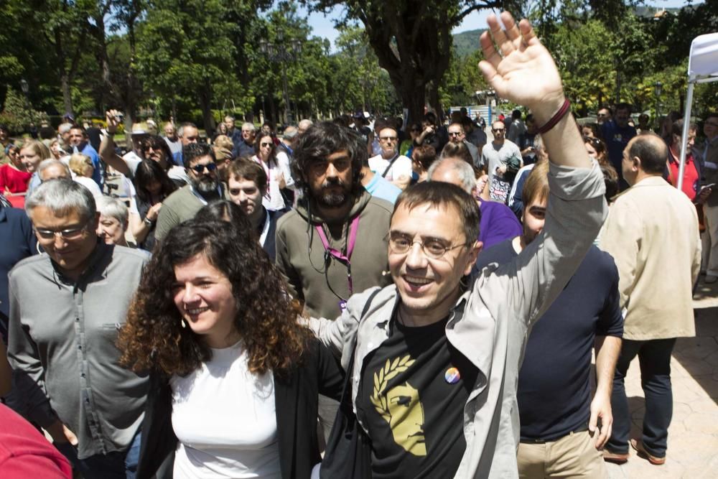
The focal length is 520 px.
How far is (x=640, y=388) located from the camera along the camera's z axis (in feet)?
14.1

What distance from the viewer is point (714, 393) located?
4148 mm

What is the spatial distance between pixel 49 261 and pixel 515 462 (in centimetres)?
218

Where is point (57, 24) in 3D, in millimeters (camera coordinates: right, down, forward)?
(-15264, -10853, 26125)

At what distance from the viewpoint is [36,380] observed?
2.51 m

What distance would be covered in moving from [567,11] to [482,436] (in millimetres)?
16887

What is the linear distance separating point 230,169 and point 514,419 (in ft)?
8.69

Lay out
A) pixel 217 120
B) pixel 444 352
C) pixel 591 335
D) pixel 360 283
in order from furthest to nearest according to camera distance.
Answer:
pixel 217 120 > pixel 360 283 > pixel 591 335 > pixel 444 352

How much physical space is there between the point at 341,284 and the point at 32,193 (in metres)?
1.50

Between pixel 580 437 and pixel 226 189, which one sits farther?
pixel 226 189

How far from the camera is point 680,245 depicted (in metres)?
3.10

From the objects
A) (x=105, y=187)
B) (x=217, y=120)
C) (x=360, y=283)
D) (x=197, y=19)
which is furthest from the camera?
(x=217, y=120)

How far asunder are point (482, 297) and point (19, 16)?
34.0 metres

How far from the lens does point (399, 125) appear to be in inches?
610

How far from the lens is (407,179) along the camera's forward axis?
586cm

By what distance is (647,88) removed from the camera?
2842 cm

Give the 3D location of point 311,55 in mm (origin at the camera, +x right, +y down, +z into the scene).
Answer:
(-4260, -16651, 46812)

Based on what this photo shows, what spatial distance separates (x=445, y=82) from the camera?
4347 centimetres

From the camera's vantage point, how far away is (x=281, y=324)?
1.99 metres

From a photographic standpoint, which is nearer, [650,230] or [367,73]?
[650,230]

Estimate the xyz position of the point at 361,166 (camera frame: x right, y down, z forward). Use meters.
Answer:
(0.01, -0.41, 2.90)

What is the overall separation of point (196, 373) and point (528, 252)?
1318 millimetres
